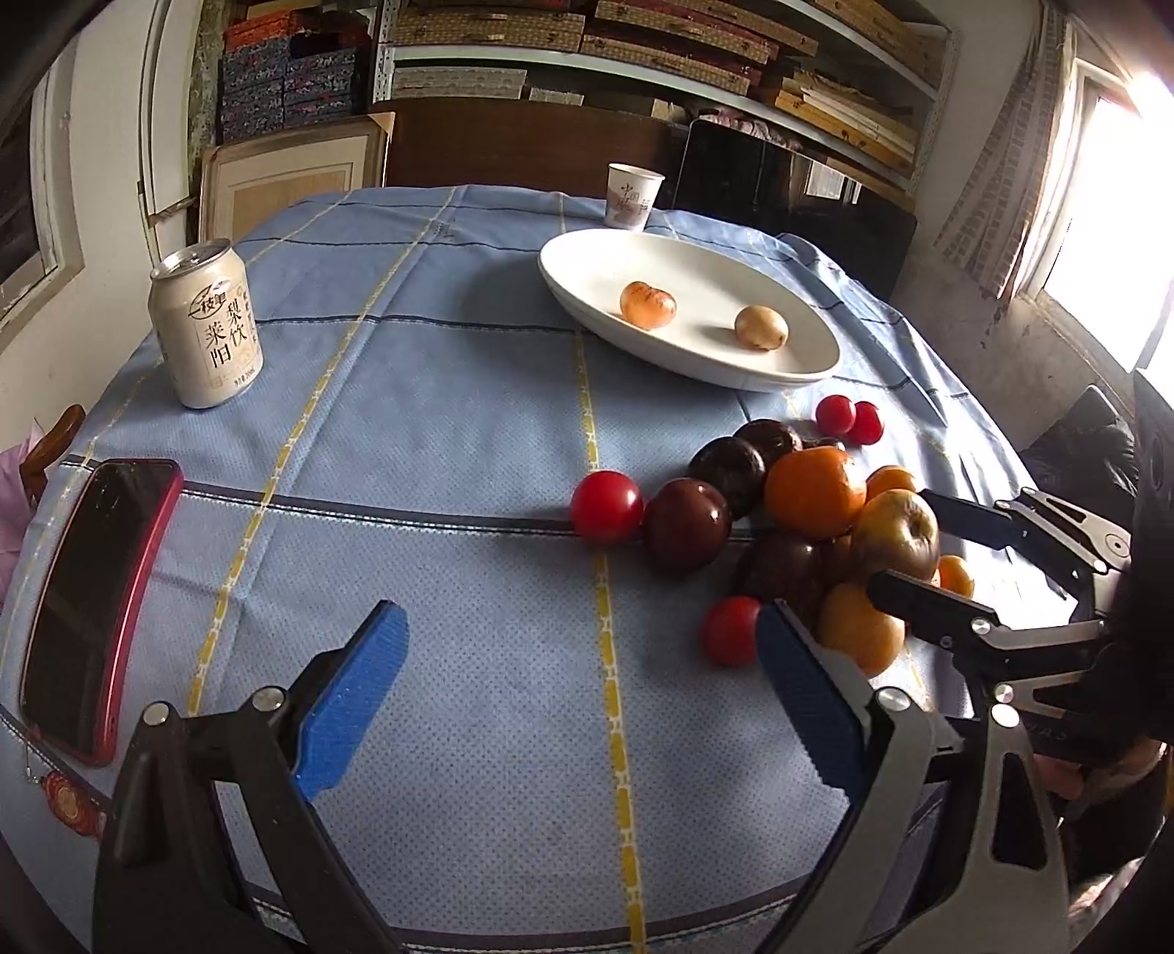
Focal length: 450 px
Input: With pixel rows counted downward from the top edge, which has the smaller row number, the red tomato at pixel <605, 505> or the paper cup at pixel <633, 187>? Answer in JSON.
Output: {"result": "the paper cup"}
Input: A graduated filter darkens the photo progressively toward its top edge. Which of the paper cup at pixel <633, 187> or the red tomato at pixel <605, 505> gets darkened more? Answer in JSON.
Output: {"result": "the paper cup"}
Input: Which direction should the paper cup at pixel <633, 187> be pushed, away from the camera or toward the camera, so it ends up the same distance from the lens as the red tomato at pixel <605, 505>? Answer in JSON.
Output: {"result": "toward the camera"}
